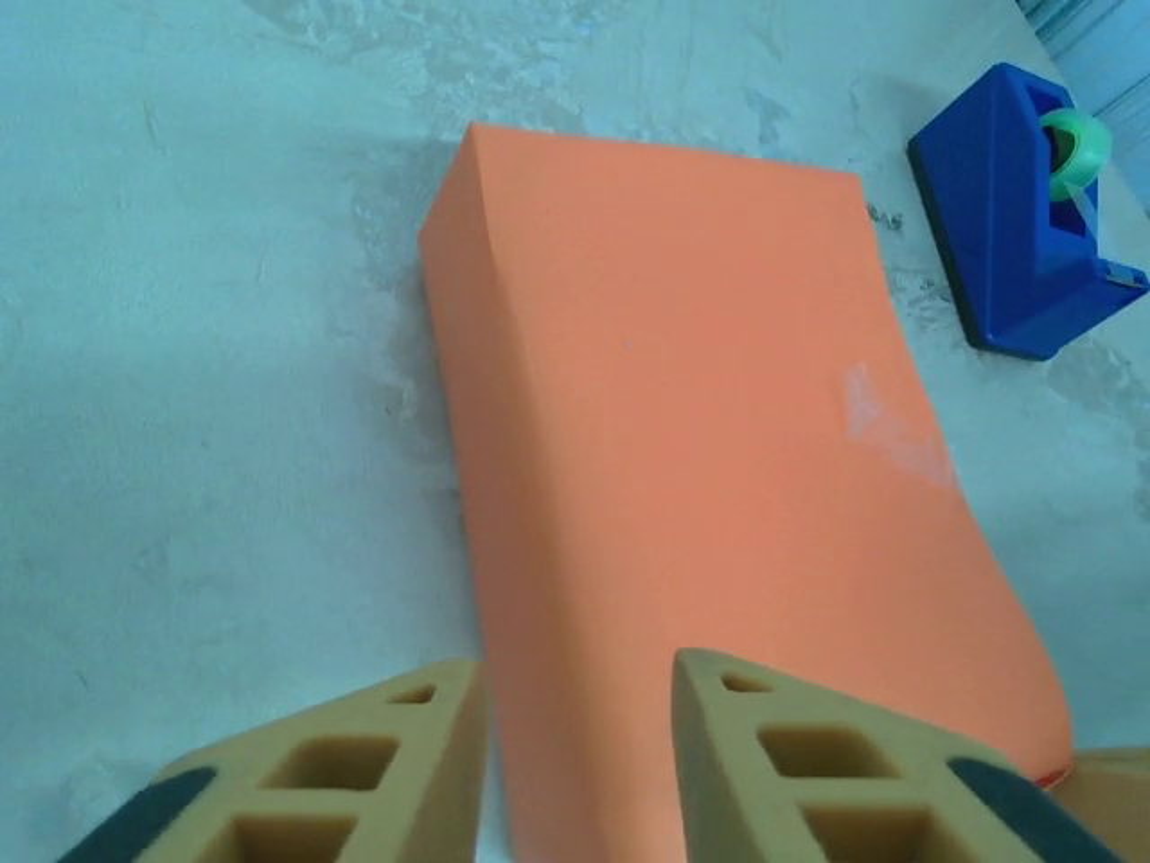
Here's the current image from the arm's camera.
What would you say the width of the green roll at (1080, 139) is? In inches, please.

roughly 1.1 inches

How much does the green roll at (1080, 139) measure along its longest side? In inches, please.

Somewhere around 1.7 inches.

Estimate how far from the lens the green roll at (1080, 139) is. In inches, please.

Approximately 14.3 inches.

